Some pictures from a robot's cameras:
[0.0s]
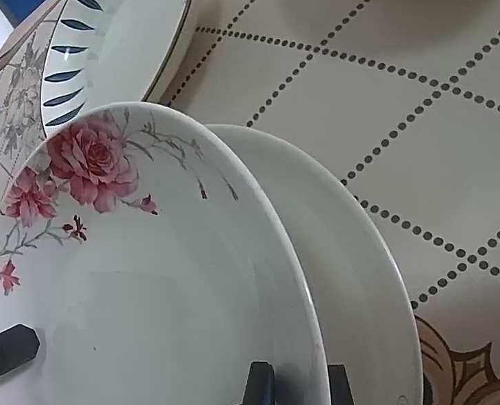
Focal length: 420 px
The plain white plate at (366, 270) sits 123 mm from the camera.
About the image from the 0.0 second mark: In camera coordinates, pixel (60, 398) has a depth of 179 mm.
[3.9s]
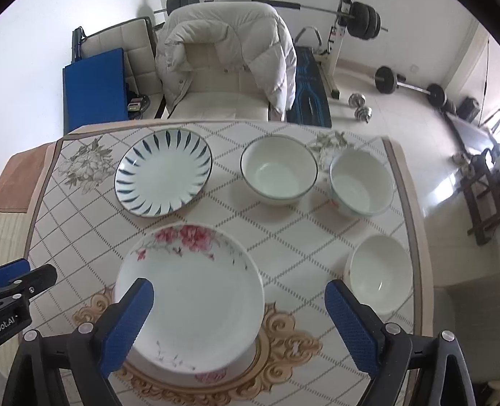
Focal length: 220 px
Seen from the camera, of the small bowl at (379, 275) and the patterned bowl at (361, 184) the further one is the patterned bowl.
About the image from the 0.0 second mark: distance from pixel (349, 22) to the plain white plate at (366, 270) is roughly 115 mm
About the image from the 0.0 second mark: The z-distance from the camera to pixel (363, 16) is 171 mm.
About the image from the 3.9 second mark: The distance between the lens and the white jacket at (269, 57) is 711 mm.
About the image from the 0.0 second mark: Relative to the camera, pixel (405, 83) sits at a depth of 157 mm.
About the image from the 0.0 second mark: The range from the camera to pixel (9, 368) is 168 mm.
